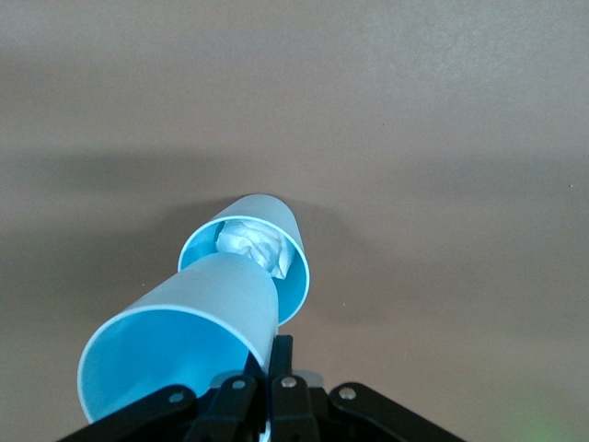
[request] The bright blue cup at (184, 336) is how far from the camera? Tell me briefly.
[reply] About 18.3 cm.
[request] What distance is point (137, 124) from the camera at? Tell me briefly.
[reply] Maybe 25.5 cm.
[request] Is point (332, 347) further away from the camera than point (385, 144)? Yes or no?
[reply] yes
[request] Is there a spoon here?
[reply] No, there's no spoon.
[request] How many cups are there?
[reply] There are two cups.
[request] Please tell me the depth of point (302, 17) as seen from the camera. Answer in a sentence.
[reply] Its depth is about 23.2 cm.
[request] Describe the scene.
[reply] Two light blue cups lie on their sides on a plain greyish-beige surface, one partly in front of the other. The farther one has something white and crumpled inside. A black gripper reaches in from the bottom edge, at the nearer cup.
